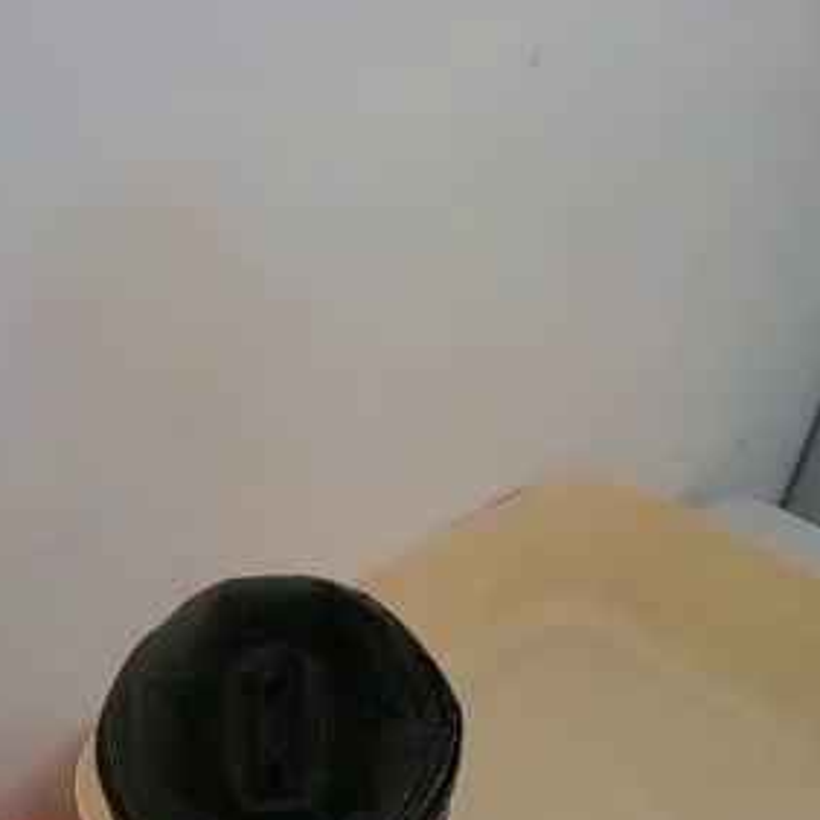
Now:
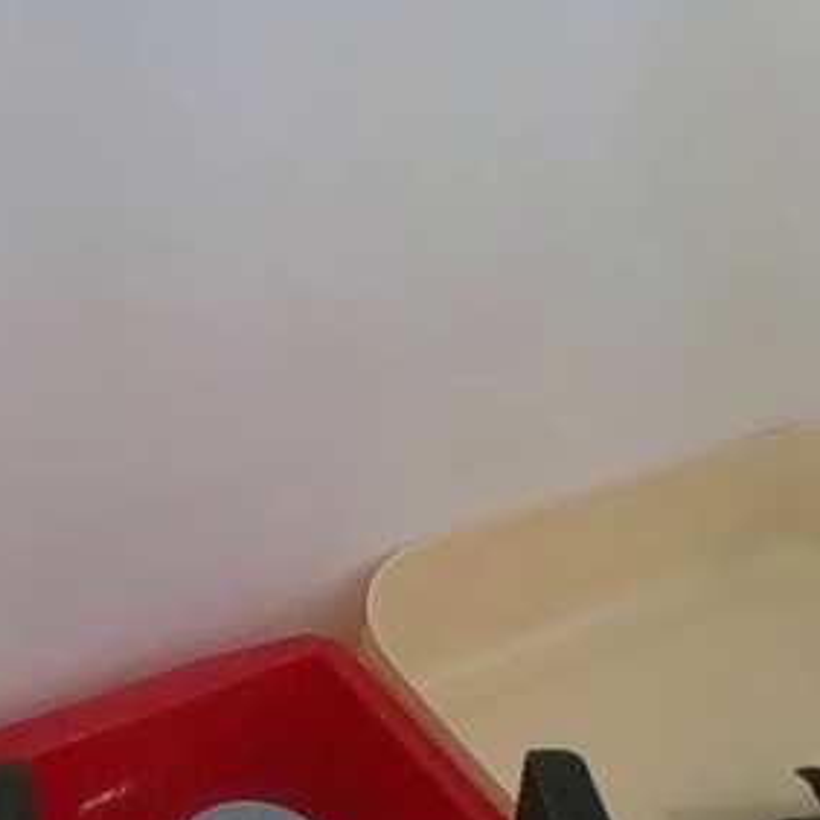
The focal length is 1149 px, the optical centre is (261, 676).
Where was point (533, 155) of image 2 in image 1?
[137, 316]
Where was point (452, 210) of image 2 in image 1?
[58, 388]
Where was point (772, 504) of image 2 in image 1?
[521, 567]
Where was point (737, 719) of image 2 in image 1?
[511, 801]
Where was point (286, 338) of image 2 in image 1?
out of view
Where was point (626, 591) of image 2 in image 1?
hidden
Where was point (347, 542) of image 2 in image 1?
[48, 720]
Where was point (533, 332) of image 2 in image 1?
[198, 477]
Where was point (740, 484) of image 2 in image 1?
[481, 557]
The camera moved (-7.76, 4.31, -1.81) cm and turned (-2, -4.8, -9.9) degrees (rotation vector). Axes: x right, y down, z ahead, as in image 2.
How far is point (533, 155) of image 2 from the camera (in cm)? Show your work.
Match in image 1: (137, 316)
Lens distortion: small
Without the rotation = (137, 316) rotated by (2, 4.8, 9.9) degrees = (300, 265)
Parallax in x = 300 - 533 = -233 px
Pixels from centre = 300 - 261 = 39 px
Depth = (focal length · move right - pixels from centre · move ahead) / parallax = (1149 · (-7.76) - 39 · (-1.81)) / (-233) = (-8916.24 - (-70.59)) / (-233) = -8845.65 / (-233) = 38.0 cm
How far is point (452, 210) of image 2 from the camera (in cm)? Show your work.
Match in image 1: (58, 388)
Lens distortion: small
Without the rotation = (58, 388) rotated by (2, 4.8, 9.9) degrees = (210, 326)
Parallax in x = 210 - 452 = -242 px
Pixels from centre = 210 - 261 = -51 px
Depth = (focal length · move right - pixels from centre · move ahead) / parallax = (1149 · (-7.76) - (-51) · (-1.81)) / (-242) = (-8916.24 - 92.31) / (-242) = -9008.55 / (-242) = 37.2 cm
